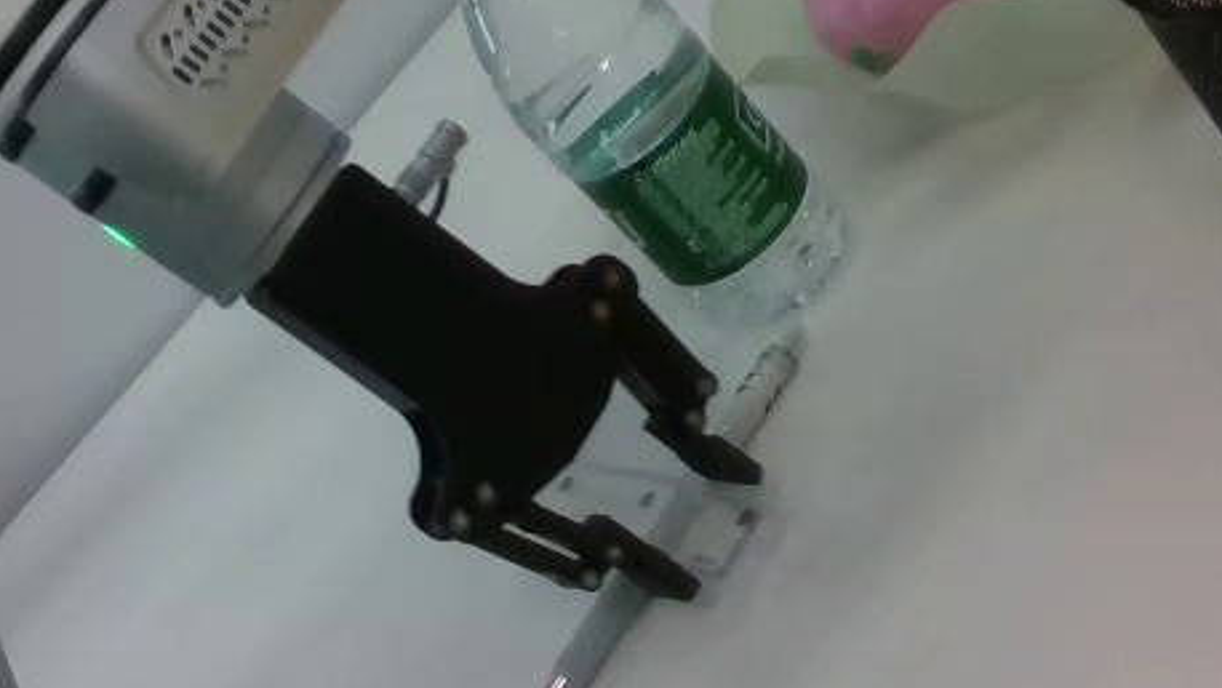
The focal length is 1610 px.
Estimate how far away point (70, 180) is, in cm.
37.4
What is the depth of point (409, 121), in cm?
90.6
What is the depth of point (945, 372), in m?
0.47
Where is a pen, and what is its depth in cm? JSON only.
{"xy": [620, 601], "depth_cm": 48.6}
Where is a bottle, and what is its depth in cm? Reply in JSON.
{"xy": [596, 68], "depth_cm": 48.9}
